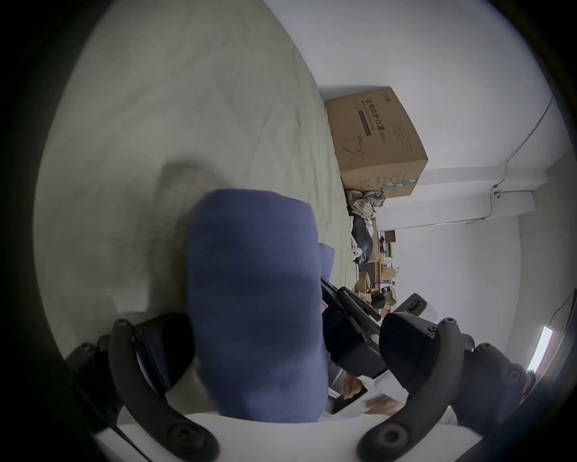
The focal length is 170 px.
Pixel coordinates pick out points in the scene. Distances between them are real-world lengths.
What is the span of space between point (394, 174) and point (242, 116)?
3.097 ft

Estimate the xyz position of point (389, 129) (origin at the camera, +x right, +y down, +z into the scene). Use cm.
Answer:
(55.3, -56.3, 72.3)

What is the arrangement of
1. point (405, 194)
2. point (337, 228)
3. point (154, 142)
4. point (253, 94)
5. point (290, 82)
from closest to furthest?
point (154, 142) → point (253, 94) → point (290, 82) → point (337, 228) → point (405, 194)

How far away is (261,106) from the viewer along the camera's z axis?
16.3cm

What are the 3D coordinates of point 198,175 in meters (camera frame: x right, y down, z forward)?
(-0.055, -0.034, 0.090)

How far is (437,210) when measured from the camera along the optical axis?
2.323 m

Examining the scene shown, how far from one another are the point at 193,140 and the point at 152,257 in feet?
0.239

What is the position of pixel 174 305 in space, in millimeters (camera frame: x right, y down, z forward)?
(-59, 38, 70)

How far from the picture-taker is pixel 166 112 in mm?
65

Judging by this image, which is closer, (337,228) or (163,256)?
(163,256)

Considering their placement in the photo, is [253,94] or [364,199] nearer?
[253,94]

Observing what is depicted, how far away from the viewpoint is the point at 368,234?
94.9cm

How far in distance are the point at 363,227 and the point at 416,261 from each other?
99.93 inches

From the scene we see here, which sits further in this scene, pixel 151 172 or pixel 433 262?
pixel 433 262

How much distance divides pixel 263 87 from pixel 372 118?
0.921m

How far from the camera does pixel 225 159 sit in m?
0.112

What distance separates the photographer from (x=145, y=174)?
0.197ft

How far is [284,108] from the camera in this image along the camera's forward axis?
0.739 ft

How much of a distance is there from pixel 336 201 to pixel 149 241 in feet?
1.822

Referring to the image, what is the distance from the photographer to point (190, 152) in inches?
3.33

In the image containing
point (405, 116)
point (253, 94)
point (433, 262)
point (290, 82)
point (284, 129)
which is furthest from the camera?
point (433, 262)

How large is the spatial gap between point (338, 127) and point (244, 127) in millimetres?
948

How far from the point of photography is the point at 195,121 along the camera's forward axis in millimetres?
85
